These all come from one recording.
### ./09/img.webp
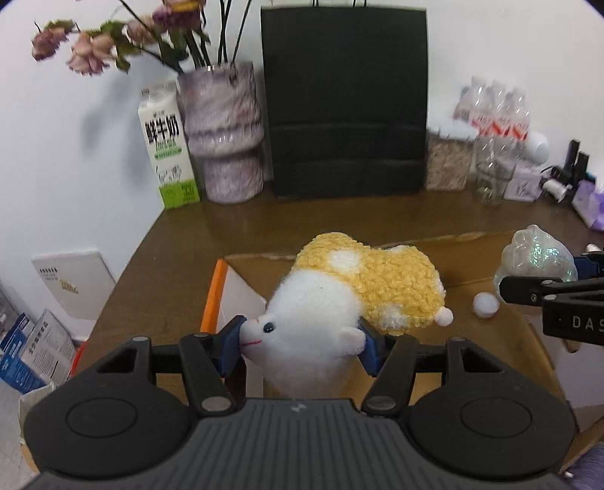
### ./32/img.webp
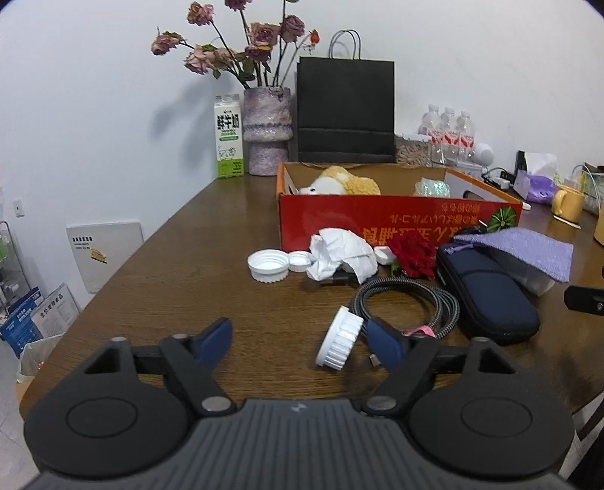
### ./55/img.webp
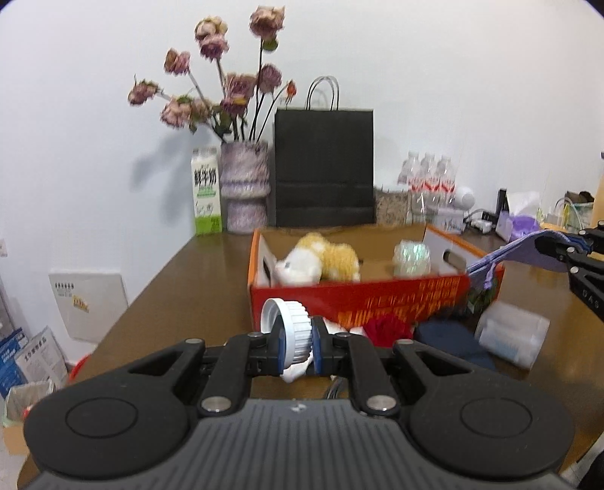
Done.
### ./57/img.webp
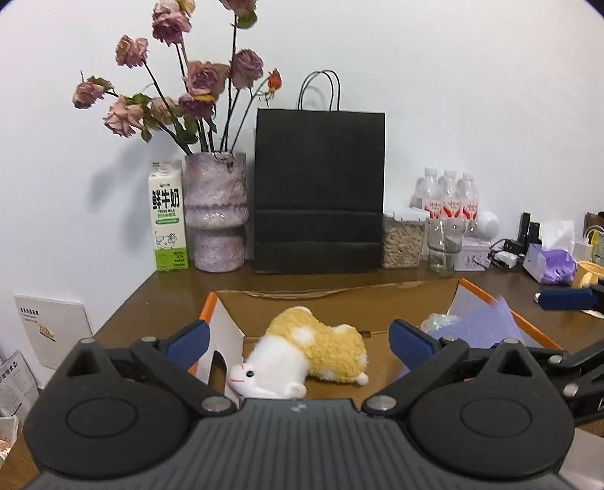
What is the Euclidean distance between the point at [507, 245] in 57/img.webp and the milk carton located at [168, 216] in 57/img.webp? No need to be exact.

90 cm

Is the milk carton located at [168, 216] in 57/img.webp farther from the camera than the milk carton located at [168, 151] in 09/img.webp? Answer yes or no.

yes

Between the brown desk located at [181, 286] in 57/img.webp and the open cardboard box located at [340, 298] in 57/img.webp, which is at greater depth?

the brown desk

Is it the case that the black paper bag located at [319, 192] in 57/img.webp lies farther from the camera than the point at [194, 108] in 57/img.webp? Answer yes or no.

yes

